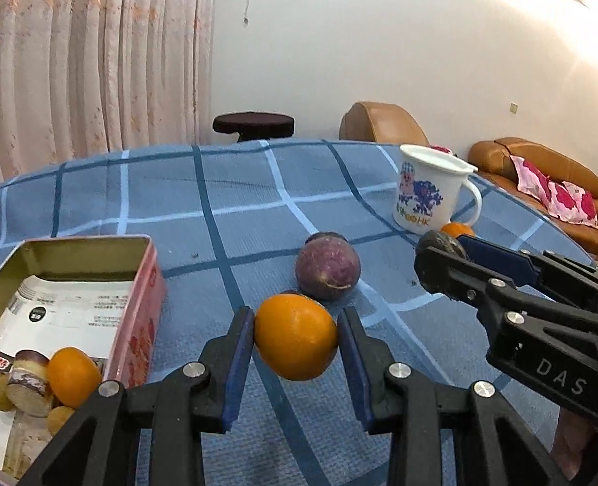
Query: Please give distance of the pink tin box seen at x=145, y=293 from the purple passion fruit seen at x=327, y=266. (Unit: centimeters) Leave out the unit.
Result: 12.7
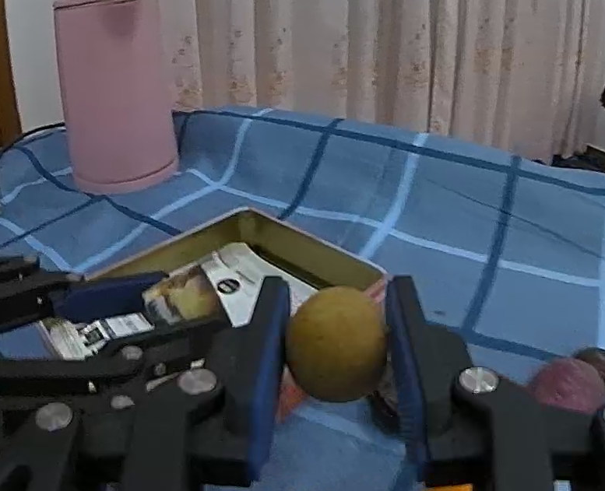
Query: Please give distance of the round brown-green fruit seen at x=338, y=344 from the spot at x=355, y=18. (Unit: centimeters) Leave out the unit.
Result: 140.3
